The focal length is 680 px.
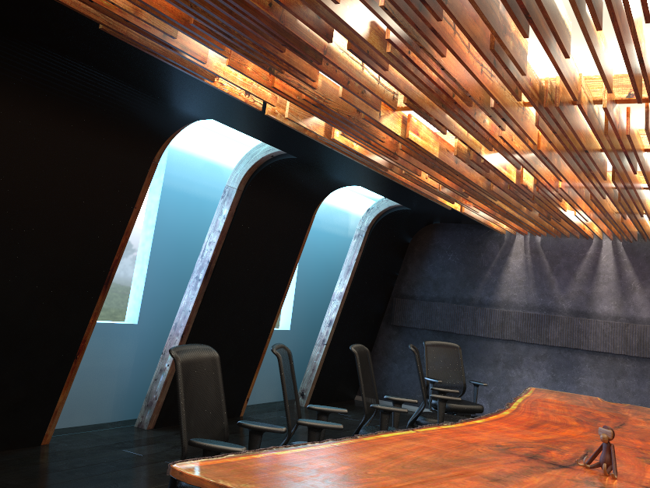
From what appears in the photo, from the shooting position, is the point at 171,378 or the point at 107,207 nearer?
the point at 107,207

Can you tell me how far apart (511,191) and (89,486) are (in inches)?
187

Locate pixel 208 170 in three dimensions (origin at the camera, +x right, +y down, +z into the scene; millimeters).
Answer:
(-1538, -974, 8998)

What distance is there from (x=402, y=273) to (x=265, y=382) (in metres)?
3.01

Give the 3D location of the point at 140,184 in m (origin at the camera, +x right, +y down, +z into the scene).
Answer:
(-1.72, -0.56, 6.42)

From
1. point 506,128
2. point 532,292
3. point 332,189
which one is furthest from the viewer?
point 532,292

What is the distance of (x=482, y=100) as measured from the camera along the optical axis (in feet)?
14.4

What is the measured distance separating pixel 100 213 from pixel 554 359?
286 inches

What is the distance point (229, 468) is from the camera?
3.11 meters

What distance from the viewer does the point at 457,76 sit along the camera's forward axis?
3.96m

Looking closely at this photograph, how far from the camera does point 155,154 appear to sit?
642 centimetres

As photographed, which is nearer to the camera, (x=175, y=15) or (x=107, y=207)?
(x=175, y=15)

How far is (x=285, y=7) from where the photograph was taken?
3215mm

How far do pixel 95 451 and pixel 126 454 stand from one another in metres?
0.27

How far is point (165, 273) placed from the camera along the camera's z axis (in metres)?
8.49

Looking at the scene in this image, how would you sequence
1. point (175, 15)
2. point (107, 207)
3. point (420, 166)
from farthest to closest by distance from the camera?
point (420, 166) > point (107, 207) > point (175, 15)

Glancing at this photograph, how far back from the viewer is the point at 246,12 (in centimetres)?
328

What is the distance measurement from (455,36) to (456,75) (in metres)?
0.47

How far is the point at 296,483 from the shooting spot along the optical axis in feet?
9.77

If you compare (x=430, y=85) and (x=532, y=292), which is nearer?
(x=430, y=85)

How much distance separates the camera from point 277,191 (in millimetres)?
8184

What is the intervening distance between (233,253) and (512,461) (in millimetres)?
4632

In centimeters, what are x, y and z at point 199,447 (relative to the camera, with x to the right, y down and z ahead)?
(-61, 98, 356)
